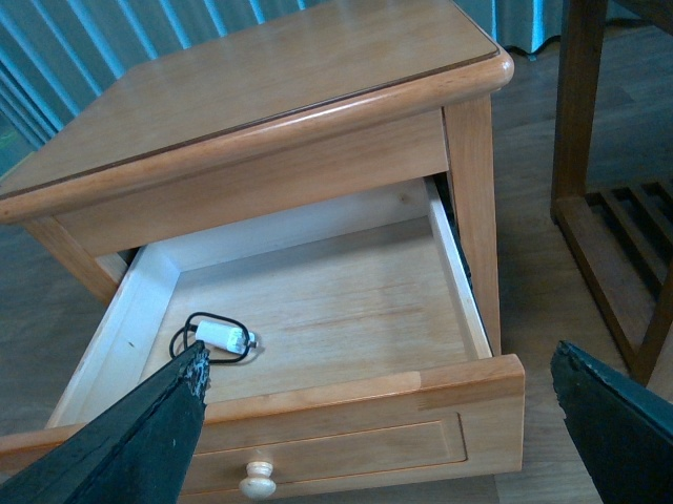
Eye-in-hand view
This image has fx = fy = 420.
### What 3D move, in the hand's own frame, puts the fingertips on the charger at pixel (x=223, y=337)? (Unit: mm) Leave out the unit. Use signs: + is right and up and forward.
-120, -203, 238

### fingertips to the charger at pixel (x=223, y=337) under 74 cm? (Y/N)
Y.

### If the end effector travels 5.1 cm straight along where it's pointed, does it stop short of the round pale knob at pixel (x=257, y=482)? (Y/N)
Y.

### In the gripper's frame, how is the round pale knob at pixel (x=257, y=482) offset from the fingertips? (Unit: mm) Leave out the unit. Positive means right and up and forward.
-64, -209, 95

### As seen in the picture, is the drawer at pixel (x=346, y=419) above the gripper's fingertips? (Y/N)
N.

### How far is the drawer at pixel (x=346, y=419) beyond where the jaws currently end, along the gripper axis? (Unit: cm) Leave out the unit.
9.7

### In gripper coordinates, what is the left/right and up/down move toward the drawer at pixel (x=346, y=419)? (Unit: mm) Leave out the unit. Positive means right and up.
-3, -146

